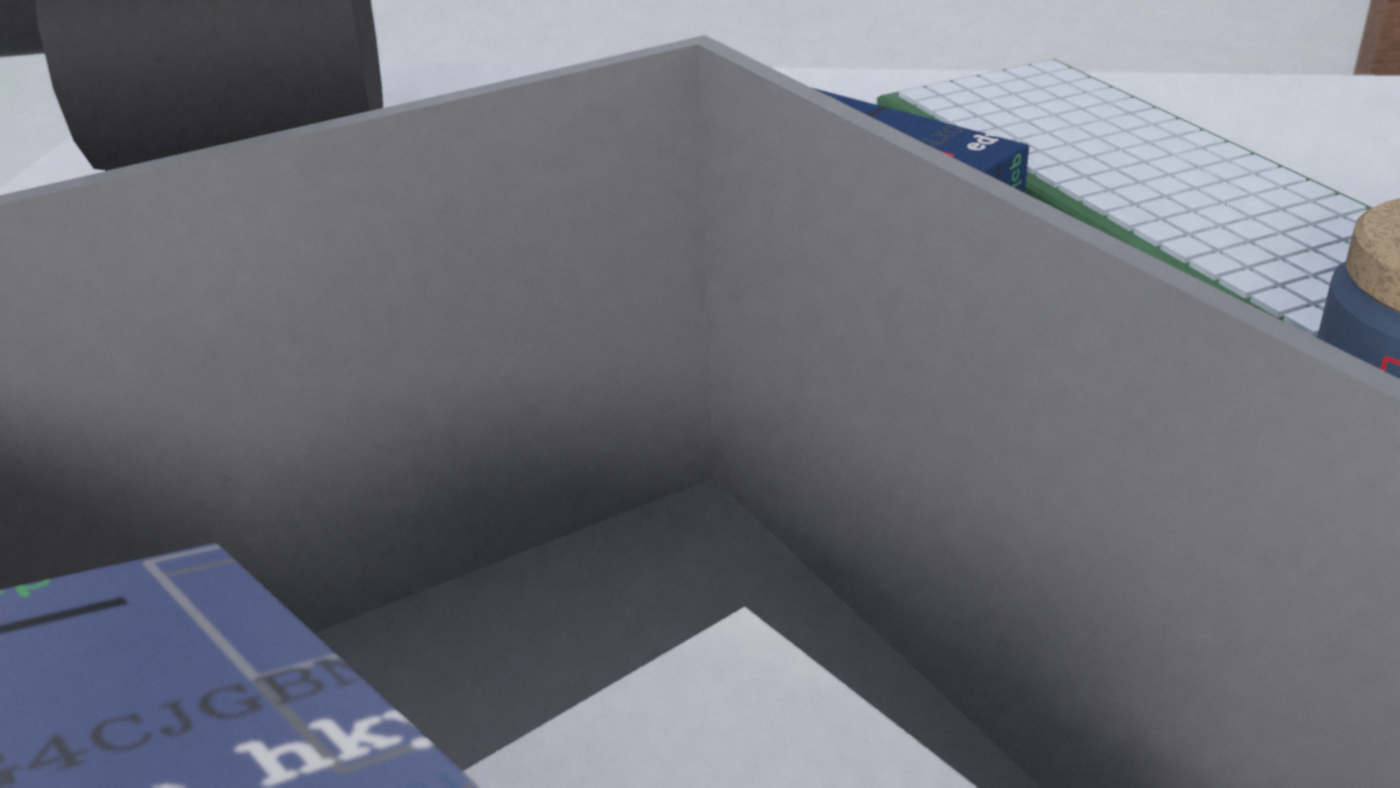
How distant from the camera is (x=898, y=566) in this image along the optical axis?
41.5 centimetres

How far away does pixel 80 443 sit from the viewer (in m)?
0.38

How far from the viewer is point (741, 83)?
408 mm

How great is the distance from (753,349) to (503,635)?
0.12 m

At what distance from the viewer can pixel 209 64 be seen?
47.8 cm

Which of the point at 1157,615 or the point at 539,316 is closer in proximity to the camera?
the point at 1157,615

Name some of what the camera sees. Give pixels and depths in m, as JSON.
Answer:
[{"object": "keyboard", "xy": [1159, 183], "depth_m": 0.687}]

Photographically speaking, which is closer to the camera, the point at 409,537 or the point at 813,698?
the point at 813,698

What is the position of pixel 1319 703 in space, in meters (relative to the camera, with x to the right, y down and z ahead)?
(0.129, 0.064, 0.284)

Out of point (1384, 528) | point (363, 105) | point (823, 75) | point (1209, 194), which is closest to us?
point (1384, 528)

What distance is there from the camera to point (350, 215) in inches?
15.28

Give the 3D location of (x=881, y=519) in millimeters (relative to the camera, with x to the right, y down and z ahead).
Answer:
(55, 38, 415)

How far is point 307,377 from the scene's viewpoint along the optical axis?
15.92 inches

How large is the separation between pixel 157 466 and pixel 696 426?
7.36 inches

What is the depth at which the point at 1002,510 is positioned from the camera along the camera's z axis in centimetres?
36.0

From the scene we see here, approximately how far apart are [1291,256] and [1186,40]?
2556mm

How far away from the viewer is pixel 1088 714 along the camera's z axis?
355mm

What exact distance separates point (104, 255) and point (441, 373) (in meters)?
0.11
